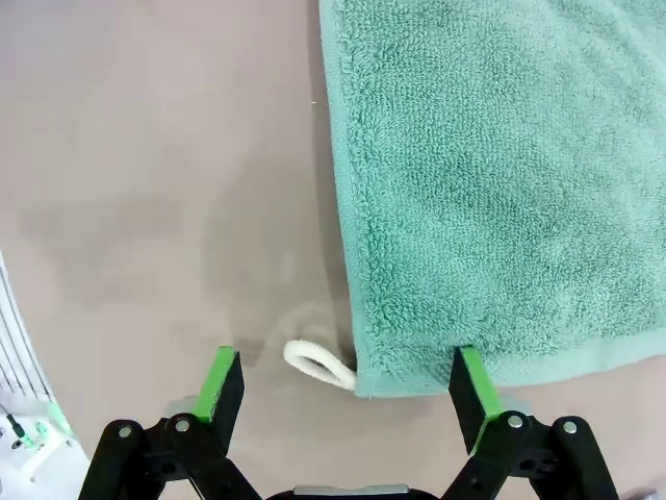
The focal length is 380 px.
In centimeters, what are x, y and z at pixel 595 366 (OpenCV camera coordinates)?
(12.5, 5.3, 14.5)

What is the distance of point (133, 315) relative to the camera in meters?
0.146

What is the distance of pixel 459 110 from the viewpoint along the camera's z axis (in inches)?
4.55

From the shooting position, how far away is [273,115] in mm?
120

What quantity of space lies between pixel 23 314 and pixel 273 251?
0.492ft

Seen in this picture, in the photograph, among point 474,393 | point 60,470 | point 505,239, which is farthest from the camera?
point 60,470

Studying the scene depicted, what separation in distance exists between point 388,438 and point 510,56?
0.167 metres

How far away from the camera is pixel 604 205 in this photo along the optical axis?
0.402 feet

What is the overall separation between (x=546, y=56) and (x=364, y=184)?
84mm

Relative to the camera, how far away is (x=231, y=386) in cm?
11.4

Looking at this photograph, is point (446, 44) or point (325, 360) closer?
point (446, 44)

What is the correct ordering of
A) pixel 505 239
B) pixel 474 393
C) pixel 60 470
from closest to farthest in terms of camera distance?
pixel 474 393, pixel 505 239, pixel 60 470

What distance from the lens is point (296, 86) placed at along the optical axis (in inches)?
4.59

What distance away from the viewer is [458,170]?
122mm

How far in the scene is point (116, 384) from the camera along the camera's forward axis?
0.160 m

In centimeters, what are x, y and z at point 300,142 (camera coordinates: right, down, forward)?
(-1.2, -3.8, 12.3)

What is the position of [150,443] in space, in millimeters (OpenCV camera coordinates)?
(-50, 51, 85)

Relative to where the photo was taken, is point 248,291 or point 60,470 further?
point 60,470

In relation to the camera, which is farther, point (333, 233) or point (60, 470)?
point (60, 470)

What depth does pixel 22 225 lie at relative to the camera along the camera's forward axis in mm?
136

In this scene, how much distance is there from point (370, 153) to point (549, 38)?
8.2cm

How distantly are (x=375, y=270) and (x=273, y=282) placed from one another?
38 mm

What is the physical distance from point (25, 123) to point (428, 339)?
19.9cm
